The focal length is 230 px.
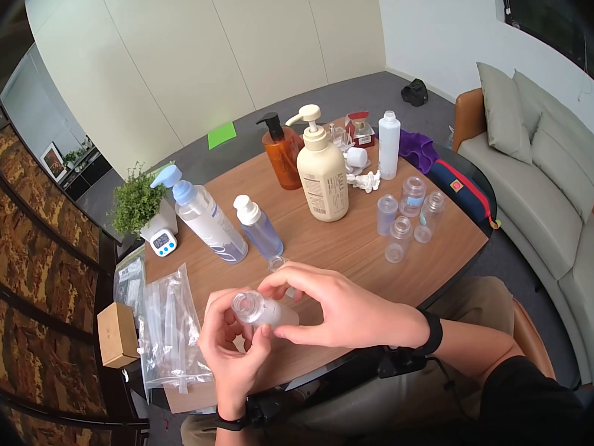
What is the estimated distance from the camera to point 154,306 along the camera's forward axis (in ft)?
1.41

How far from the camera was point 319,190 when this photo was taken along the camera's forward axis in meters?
0.38

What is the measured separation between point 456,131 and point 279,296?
1.16m

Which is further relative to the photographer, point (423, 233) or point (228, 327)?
point (423, 233)

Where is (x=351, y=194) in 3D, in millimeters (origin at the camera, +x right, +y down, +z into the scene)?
(123, -65, 503)

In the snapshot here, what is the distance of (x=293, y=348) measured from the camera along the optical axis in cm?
34.7

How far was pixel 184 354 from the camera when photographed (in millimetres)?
367

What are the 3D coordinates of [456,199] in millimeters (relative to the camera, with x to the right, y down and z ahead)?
(366, -54, 427)

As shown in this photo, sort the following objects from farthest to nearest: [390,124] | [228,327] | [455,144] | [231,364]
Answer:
[455,144], [390,124], [228,327], [231,364]

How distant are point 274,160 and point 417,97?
2.18 metres

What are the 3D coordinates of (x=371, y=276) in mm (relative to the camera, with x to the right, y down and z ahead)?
(132, 95, 383)

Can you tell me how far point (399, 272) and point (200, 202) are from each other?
1.189 feet

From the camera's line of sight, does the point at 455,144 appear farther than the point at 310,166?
Yes

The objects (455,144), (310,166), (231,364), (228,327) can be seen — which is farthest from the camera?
(455,144)

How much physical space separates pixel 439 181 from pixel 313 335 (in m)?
0.46

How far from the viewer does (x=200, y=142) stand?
2.24 m

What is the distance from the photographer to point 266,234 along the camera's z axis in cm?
40.1

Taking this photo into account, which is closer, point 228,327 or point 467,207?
point 228,327

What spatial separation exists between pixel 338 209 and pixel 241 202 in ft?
0.62

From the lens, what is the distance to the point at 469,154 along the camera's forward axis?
842 mm

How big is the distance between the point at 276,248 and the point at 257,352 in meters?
0.23

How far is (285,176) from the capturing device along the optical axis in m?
0.52

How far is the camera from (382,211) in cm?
36.8
